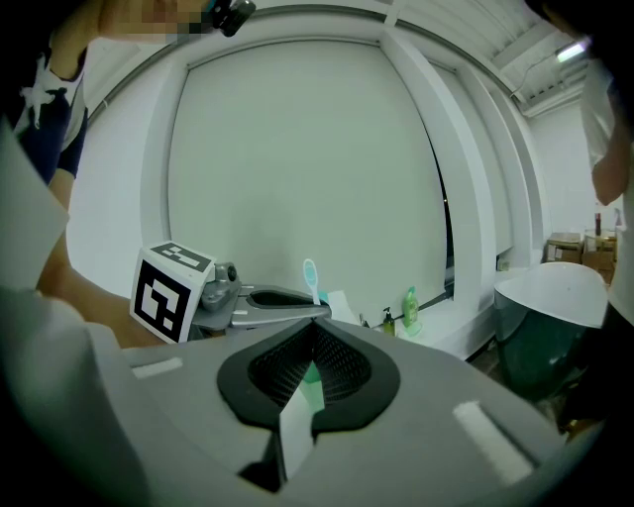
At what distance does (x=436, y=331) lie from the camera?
60.1cm

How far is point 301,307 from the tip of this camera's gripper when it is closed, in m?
0.05

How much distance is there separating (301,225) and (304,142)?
1.309 feet

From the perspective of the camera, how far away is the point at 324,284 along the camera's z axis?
2.213 ft

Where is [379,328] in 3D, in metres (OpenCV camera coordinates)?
(0.345, 0.440, 0.741)

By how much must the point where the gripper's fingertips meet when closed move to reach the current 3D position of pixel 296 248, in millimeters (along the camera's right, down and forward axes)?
(-84, -58, 539)

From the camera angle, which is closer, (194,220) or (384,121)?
(194,220)

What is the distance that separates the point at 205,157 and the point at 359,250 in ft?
2.87

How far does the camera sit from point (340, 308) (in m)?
0.42

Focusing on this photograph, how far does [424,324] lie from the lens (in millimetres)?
677

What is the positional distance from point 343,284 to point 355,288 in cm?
6.7

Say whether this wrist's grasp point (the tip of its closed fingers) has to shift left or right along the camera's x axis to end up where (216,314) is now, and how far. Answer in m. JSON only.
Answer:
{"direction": "left", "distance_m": 0.082}

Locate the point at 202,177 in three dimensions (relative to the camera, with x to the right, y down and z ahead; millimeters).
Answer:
(-546, -339, 569)

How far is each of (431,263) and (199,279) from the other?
1.03 meters

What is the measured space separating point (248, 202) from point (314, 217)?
299mm

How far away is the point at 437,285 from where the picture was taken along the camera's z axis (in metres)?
0.80

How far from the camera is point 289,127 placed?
0.60 m

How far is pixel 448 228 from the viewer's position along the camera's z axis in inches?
30.26

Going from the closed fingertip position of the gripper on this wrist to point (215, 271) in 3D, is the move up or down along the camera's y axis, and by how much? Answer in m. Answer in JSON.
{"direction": "up", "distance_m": 0.028}

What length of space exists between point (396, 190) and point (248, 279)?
84.3cm

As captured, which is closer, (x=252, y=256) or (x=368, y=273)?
(x=252, y=256)

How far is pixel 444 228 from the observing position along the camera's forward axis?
765 mm

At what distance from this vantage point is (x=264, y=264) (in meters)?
0.63

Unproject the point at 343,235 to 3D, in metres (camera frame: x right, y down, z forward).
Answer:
(0.116, -0.064, 0.671)

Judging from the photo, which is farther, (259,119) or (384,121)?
(384,121)
